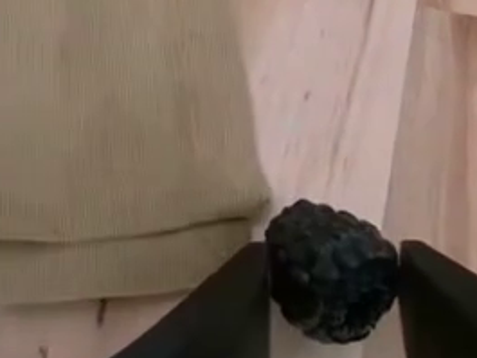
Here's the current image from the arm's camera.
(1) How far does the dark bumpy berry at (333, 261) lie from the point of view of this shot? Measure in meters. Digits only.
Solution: 0.101
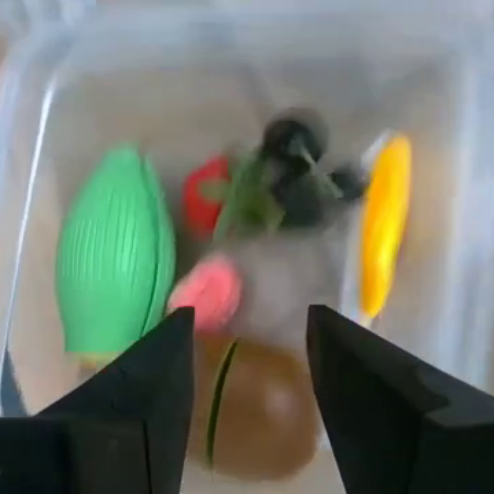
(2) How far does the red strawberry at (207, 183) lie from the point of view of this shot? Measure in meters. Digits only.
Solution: 0.195
